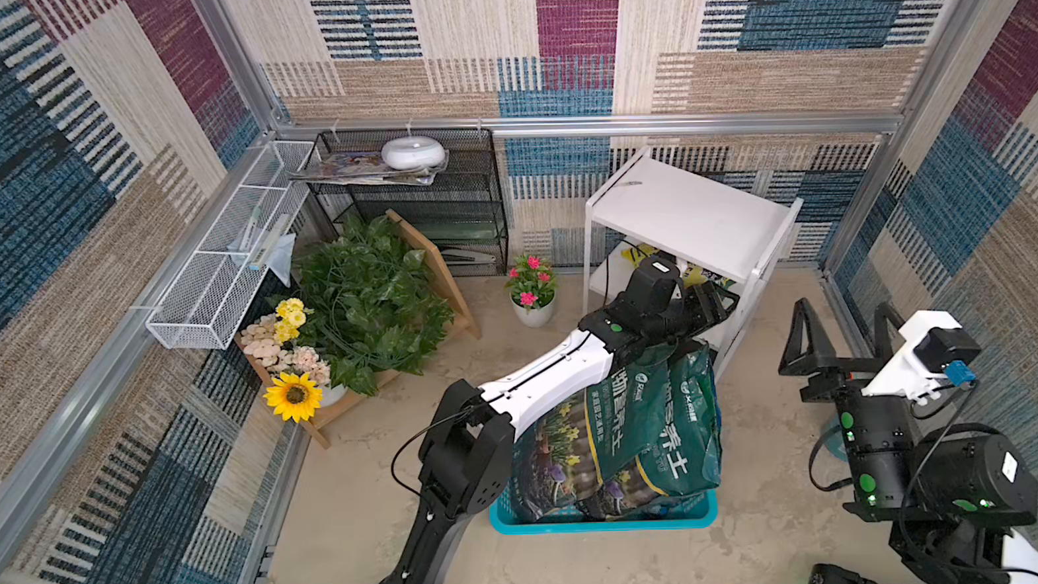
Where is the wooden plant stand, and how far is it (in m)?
(461, 315), 1.025 m
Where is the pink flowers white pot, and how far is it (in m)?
(532, 288), 1.005 m
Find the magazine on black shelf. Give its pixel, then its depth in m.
(363, 168), 0.906 m
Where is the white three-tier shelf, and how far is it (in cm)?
(720, 228), 81.1 cm
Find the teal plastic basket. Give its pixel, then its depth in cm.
(512, 512), 83.1 cm
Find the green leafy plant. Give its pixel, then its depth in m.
(369, 301), 0.862 m
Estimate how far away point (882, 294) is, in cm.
107.1
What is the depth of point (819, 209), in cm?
114.6
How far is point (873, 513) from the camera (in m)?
0.45
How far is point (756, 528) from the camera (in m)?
0.85
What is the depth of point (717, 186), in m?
0.88
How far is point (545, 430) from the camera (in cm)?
83.5
